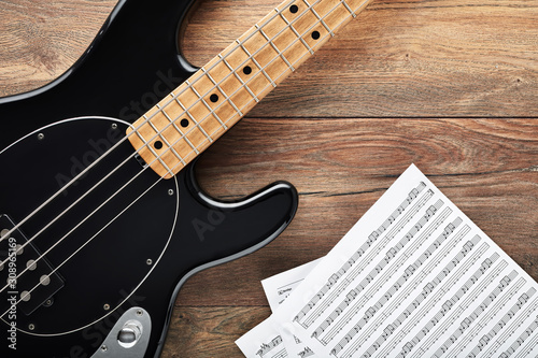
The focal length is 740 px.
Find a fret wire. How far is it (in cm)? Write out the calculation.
Position in the image: (179, 129)
Edges: (157, 103), (198, 153)
Apparent size = √((198 − 157)² + (153 − 103)²) = 65 px
Real size ≈ 6.2 cm
Depth = focal length × real size / apparent size = 740 × 6.2 / 65 = 70.6 cm
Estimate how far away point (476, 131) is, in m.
0.787
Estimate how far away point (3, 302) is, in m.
0.718
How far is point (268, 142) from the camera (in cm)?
78.8
